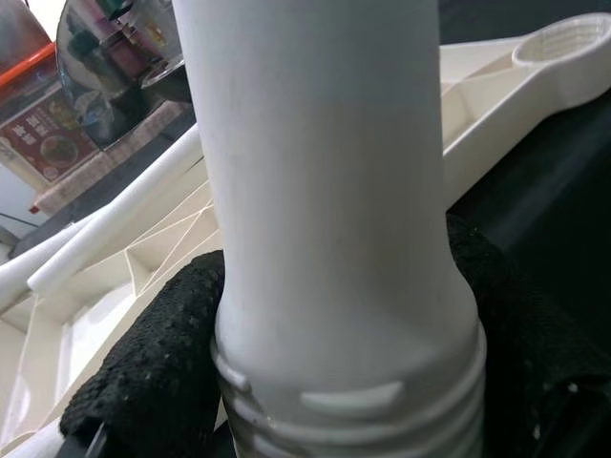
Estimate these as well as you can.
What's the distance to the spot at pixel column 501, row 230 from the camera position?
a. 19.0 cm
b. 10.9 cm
a
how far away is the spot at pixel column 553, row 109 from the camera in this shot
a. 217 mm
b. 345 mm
a
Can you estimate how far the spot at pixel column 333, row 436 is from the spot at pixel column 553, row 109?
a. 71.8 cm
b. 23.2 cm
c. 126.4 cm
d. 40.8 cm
b
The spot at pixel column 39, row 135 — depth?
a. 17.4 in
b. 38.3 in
b
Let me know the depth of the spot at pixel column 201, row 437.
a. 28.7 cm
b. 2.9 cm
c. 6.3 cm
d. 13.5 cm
c
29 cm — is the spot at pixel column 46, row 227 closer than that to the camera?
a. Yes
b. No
b
